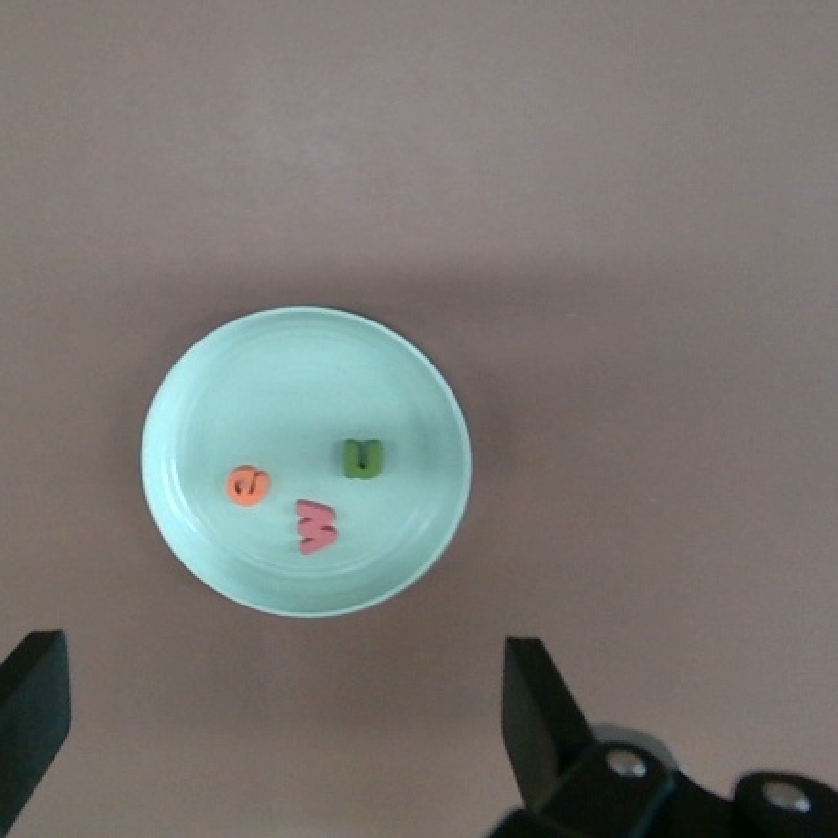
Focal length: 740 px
Input: In the direction the gripper is pointing, how far off is the blue plate at (270, 393)? (in cm)
Output: 30.1 centimeters
Input: To get the blue plate at (270, 393) straight ahead of the gripper, up or down in its camera view?
Output: Up
Input: Exercise: find the lateral displacement from the fingertips to the blue plate at (270, 393). (in cm)
Output: Left by 3.0 centimeters
